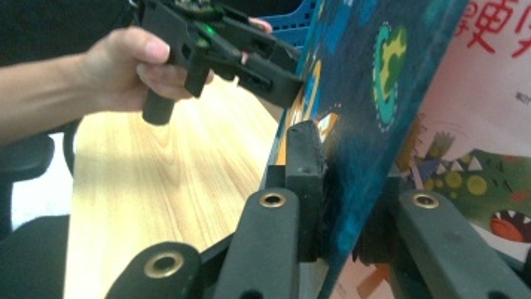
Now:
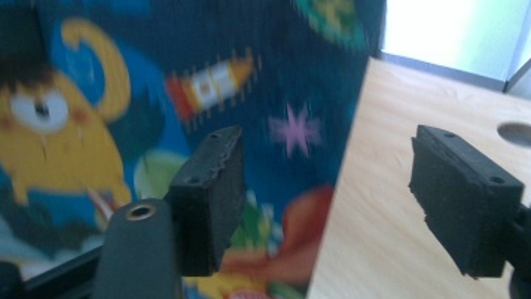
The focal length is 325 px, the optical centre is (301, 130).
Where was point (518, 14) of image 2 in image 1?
out of view
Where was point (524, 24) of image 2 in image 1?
out of view
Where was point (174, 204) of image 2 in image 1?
on the gripper
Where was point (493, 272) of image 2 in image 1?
on the gripper
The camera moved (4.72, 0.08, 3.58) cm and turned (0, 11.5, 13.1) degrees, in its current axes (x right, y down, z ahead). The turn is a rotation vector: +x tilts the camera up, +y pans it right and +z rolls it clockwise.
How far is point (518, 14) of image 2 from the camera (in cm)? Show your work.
Same point in image 1: out of view, so can't triangulate
Depth by eye: about 151.7 cm
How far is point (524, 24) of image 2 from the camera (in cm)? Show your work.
Same point in image 1: out of view, so can't triangulate
Depth by eye: about 153.4 cm
